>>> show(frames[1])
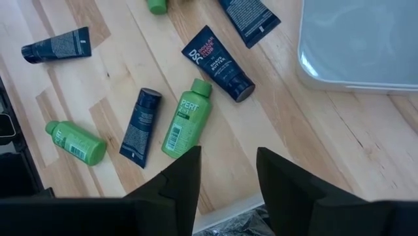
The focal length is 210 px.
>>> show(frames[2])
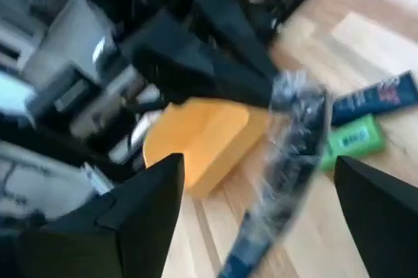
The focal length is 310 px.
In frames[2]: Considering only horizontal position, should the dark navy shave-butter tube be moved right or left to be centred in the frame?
left
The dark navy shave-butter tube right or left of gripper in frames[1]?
left
